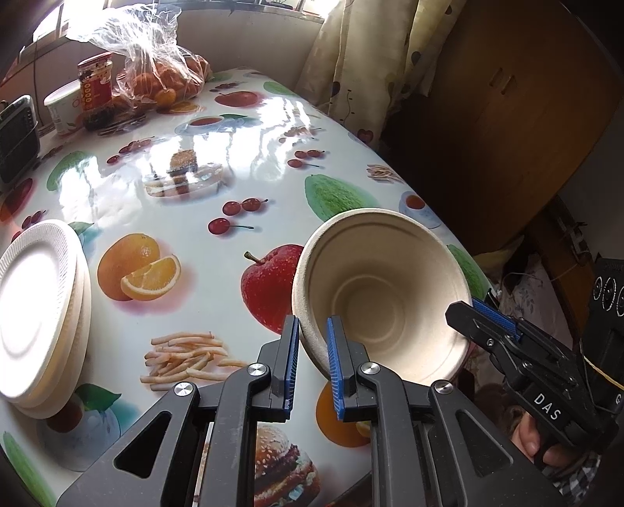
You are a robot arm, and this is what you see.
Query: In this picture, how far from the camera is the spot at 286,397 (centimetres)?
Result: 7.2 centimetres.
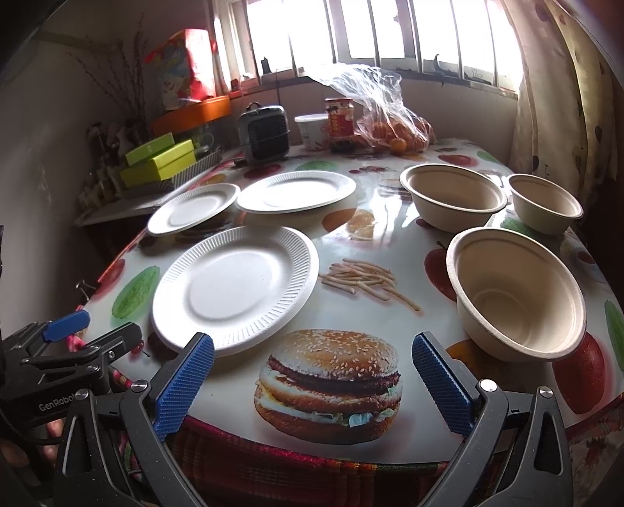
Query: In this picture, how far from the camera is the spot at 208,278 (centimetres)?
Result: 23.9 centimetres.
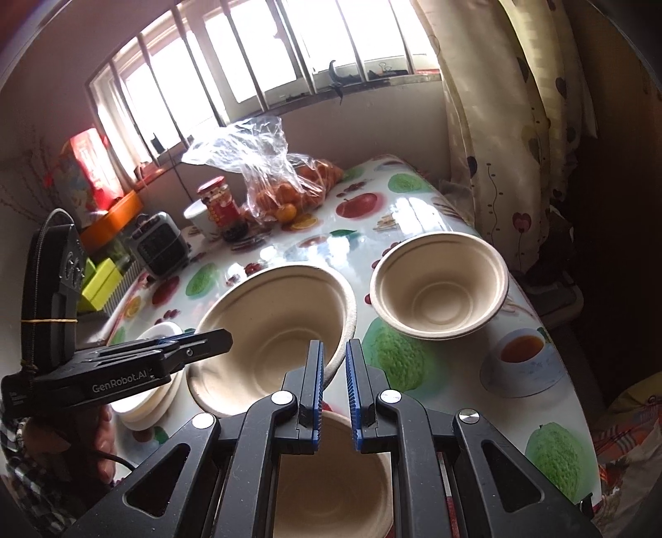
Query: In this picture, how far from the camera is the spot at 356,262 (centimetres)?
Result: 34.8 centimetres.
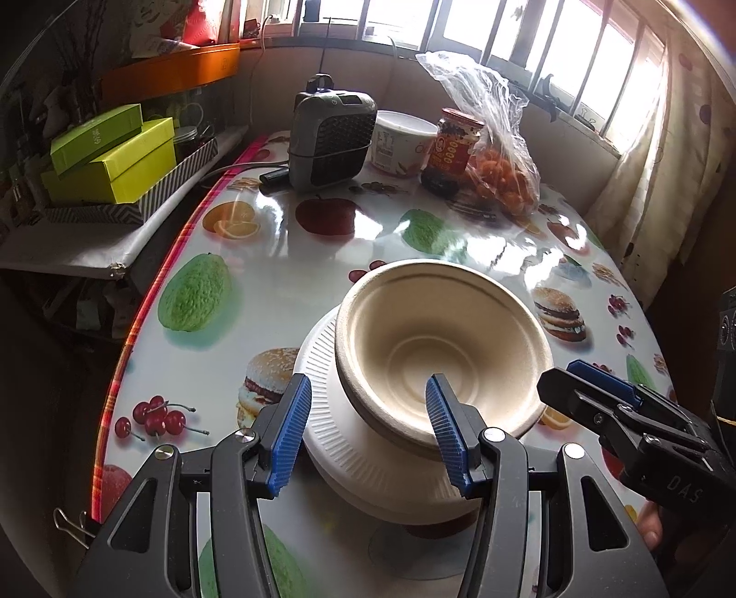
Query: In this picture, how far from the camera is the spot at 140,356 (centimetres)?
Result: 17.9 centimetres.
